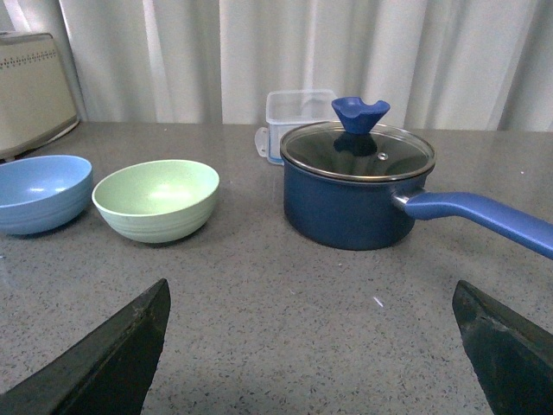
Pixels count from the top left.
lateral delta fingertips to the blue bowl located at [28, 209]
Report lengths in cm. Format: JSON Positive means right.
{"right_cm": -26.3}
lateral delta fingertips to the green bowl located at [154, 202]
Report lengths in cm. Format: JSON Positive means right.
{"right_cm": -16.3}
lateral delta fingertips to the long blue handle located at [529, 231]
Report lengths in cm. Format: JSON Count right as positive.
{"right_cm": 16.6}
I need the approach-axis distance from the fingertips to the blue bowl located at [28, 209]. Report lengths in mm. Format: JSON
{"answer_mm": 226}
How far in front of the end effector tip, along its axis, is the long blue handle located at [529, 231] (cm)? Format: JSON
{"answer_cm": 12.2}
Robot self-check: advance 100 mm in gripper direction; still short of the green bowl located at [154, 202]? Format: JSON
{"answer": true}
